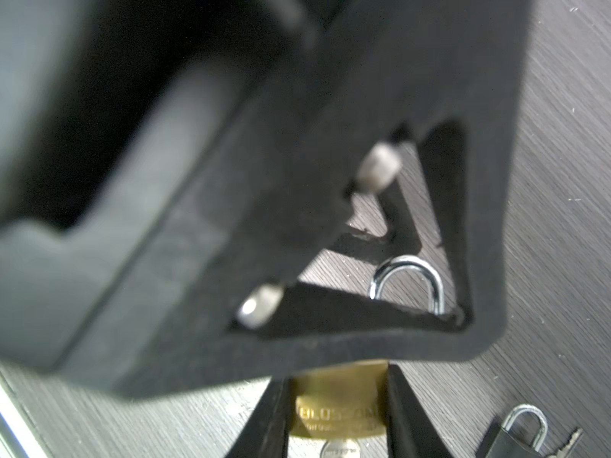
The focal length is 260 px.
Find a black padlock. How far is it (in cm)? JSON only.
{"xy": [495, 439], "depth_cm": 16.5}
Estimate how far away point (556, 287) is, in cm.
18.3
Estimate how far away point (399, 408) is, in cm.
6.8
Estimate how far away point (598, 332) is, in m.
0.18
